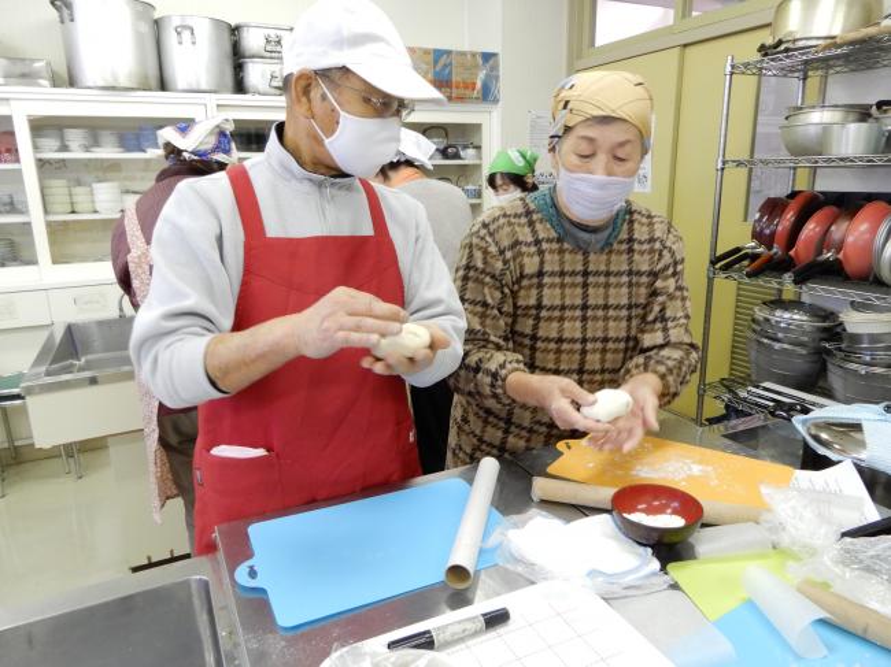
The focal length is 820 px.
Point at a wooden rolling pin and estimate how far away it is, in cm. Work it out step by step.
Location: (606, 496)
Edge pixels: (532, 488), (760, 515)
Size in pixels = √((760 - 532)² + (515 - 488)²) = 230 px
True size ≈ 35.6 cm
Distance from the camera = focal length · true size / size in pixels = 820 · 35.6 / 230 = 126.9 cm
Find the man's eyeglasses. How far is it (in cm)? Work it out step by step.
Location: (377, 102)
Edge pixels: (315, 74), (409, 114)
Size in pixels = √((409 - 315)² + (114 - 74)²) = 102 px
True size ≈ 16.4 cm
Distance from the camera = focal length · true size / size in pixels = 820 · 16.4 / 102 = 131.8 cm
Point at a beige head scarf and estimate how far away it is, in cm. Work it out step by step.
Location: (602, 100)
Edge pixels: (551, 102), (651, 100)
Size in pixels = √((651 - 551)² + (102 - 100)²) = 100 px
True size ≈ 18.1 cm
Distance from the camera = focal length · true size / size in pixels = 820 · 18.1 / 100 = 148.4 cm
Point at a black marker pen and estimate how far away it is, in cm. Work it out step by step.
Location: (453, 632)
Edge pixels: (388, 648), (509, 615)
Size in pixels = √((509 - 388)² + (648 - 615)²) = 125 px
True size ≈ 15.3 cm
Distance from the camera = focal length · true size / size in pixels = 820 · 15.3 / 125 = 100.4 cm
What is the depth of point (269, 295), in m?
1.290
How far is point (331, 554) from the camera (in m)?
1.171
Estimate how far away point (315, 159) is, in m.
1.328
